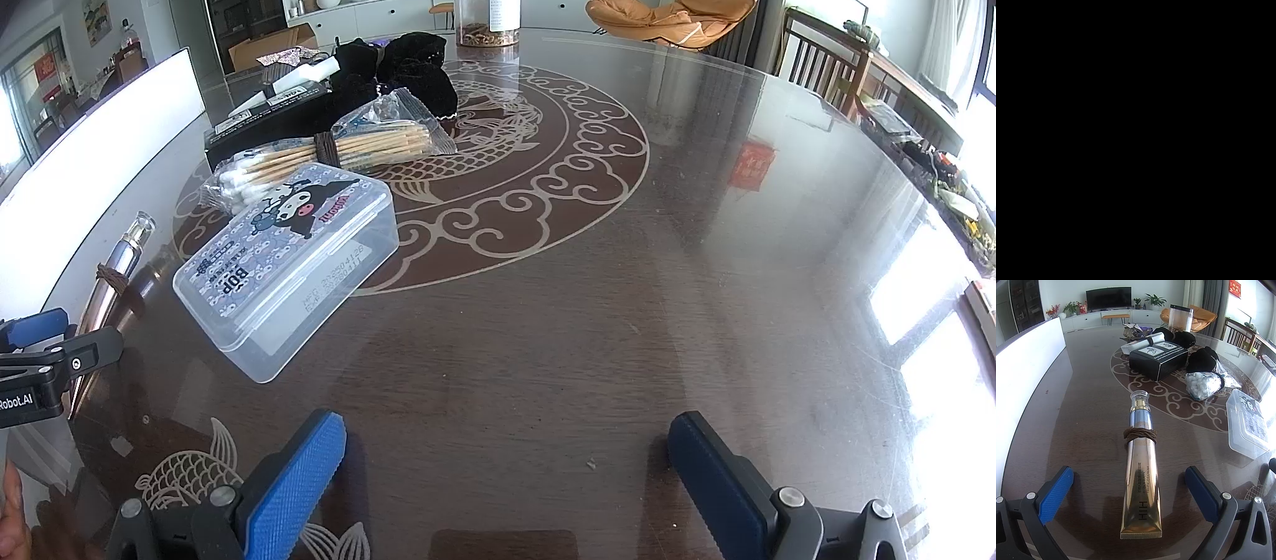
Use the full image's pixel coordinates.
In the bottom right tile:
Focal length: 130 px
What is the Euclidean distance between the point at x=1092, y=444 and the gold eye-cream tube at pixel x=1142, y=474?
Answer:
About 6.4 cm.
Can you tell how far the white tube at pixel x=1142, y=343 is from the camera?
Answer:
About 21.8 cm.
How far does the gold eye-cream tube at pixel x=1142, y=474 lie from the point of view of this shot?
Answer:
About 9.1 cm.
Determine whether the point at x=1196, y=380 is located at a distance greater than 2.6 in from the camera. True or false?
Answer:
True.
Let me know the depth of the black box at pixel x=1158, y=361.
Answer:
About 17.2 cm.
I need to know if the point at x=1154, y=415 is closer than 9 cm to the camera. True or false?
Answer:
False.
